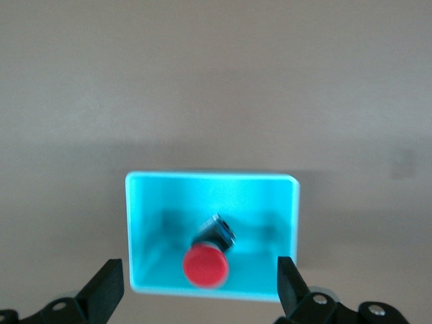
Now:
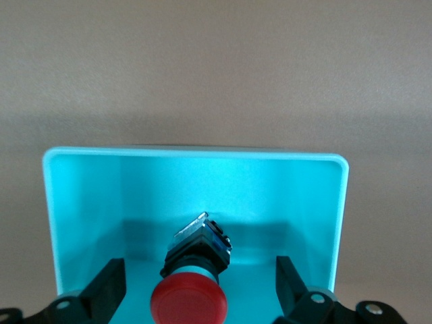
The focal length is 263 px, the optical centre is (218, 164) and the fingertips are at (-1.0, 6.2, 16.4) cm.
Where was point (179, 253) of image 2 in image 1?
[200, 239]
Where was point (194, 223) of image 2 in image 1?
[210, 220]
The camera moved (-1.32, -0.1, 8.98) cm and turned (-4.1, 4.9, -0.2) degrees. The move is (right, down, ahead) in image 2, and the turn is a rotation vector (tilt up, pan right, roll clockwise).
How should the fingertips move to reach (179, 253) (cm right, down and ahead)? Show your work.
In image 1: (200, 239)
Lens distortion: small
Corrected for the turn = (200, 239) rotated by (4.1, -4.9, 0.2) degrees = (177, 220)
Disparity in y = 220 − 253 = -33 px
Pixels from centre = 220 − 164 = 56 px
Depth = (focal length × move down − pixels from centre × move ahead) / disparity = (263 × (-0.1) − 56 × 8.98) / (-33) = (-26.3 − 502.88) / (-33) = -529.18 / (-33) = 16.0 cm
Right of the camera = (x − centre x) × depth / focal length = (179 − 218) × 16.0 / 263 = -2.4 cm
Down from the camera = (y − centre y) × depth / focal length = (253 − 164) × 16.0 / 263 = 5.4 cm
Offset = (right, down, depth) − fingertips = (-2.4, 5.4, 16.0) − (-1.0, 6.2, 16.4) = (-1.4, -0.8, -0.4) cm
Between the fingers? yes
